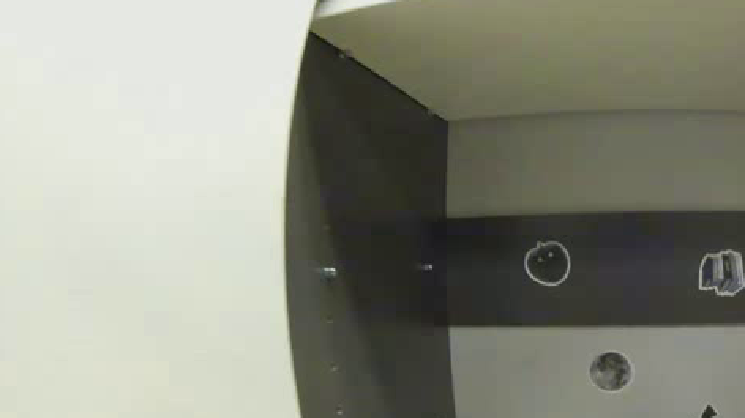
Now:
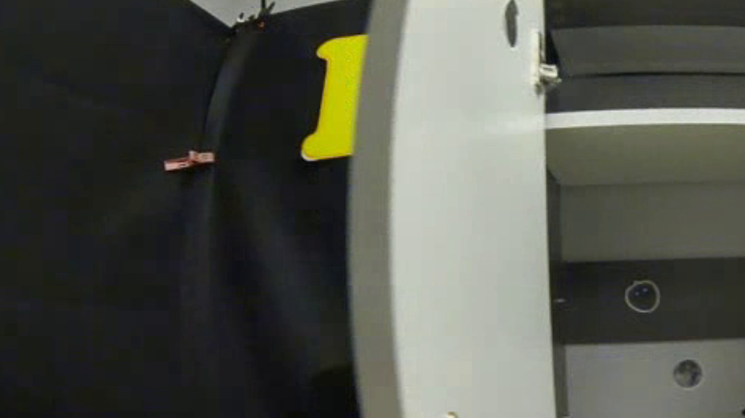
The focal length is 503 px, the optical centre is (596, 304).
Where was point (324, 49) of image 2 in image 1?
hidden
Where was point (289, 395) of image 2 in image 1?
hidden
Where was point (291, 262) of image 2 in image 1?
hidden
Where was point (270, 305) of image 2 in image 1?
hidden
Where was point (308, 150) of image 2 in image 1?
hidden
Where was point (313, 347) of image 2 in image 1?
hidden
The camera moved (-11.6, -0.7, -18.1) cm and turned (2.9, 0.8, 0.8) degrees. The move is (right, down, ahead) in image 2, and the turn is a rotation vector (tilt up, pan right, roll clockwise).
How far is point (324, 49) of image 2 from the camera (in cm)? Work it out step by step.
Match in image 1: hidden, so can't triangulate
Depth ≈ 93.2 cm
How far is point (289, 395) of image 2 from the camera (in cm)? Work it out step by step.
Match in image 1: hidden, so can't triangulate
Depth ≈ 86.7 cm
